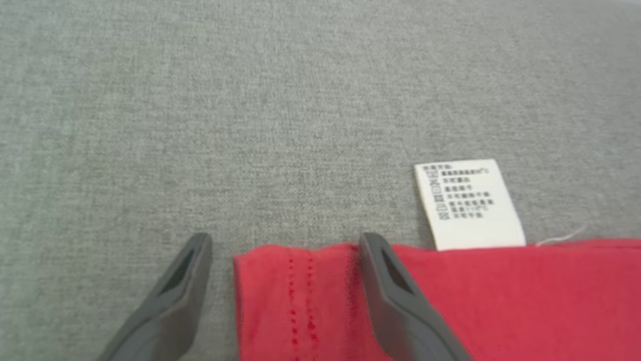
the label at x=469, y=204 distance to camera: 0.11 m
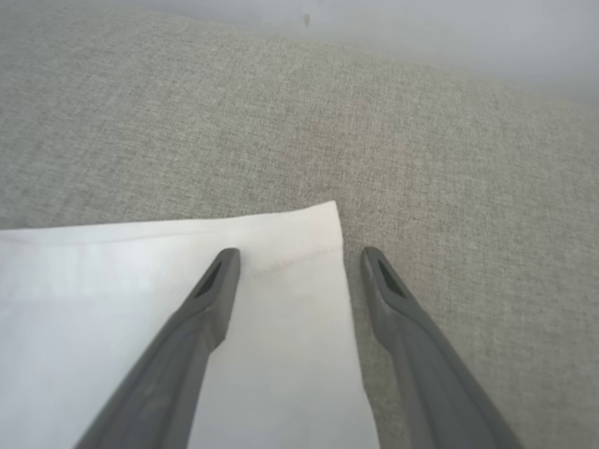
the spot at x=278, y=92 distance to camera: 0.14 m
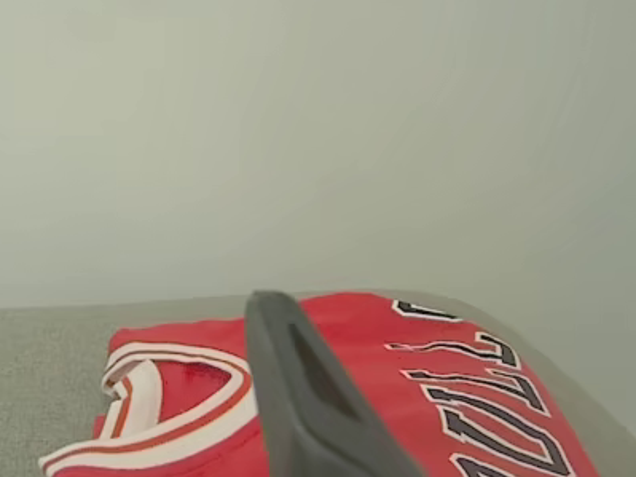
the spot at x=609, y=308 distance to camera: 0.82 m
